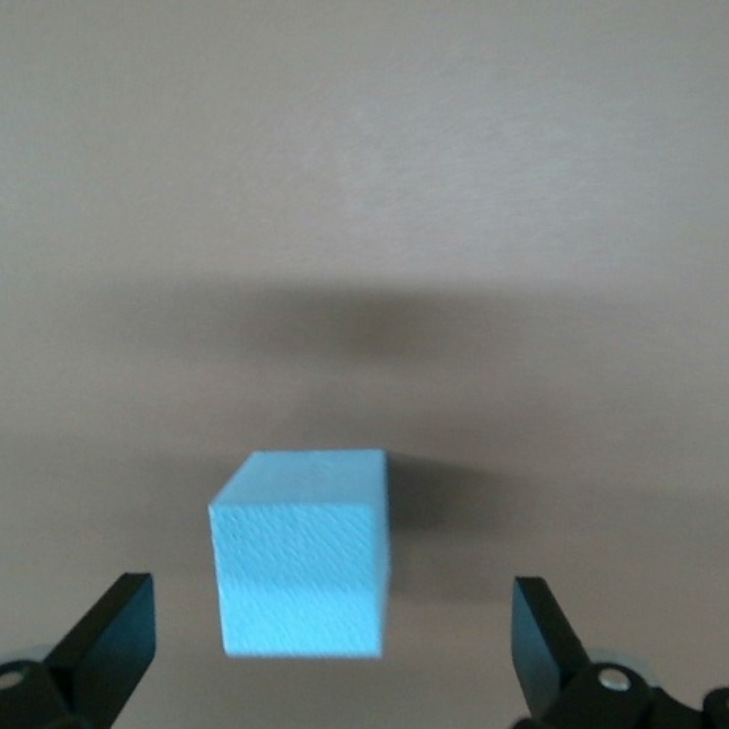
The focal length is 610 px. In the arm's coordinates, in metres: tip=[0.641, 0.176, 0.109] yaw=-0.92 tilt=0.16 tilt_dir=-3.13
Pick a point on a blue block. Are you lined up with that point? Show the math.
Blue block: pixel (300, 541)
Going straight down, the gripper lands at: (361, 491)
Gap right in the picture ~ -0.021 m
Gap up in the picture ~ -0.016 m
Picture right, in the arm's axes = (cos(yaw), sin(yaw)) = (cos(-0.92), sin(-0.92)) = (0.606, -0.796)
Picture up, in the arm's axes = (-sin(yaw), cos(yaw)) = (0.796, 0.606)
Move = gap right * picture right + gap up * picture up = -0.021 * (0.606, -0.796) + (-0.016) * (0.796, 0.606) = (-0.025, 0.007) m
Goal = tip + move = (0.641, 0.176) + (-0.025, 0.007) = (0.616, 0.183) m
Distance to move = sqrt((-0.025)**2 + 0.007**2) = 0.026 m
Lined up (within 0.02 m)? 0.026 >= 0.02, so no
